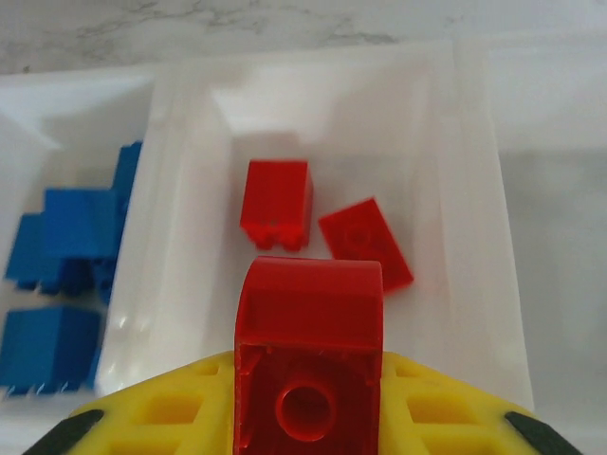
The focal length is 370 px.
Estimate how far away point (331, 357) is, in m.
0.079
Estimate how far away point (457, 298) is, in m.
0.121
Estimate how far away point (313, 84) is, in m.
0.171
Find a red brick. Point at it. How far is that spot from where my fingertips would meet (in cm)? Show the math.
Where the fingertips would meet: at (305, 374), depth ≈ 9.3 cm
Red brick: at (308, 360), depth ≈ 8.0 cm
Forward = object depth - fingertip depth = 8.0 - 9.3 = -1.3 cm
Right of the fingertips ≈ 0.1 cm
Down from the fingertips ≈ -0.8 cm
Distance = sqrt(forward^2 + right^2 + down^2) = sqrt((-1.3)^2 + 0.1^2 + (-0.8)^2) = 1.5 cm
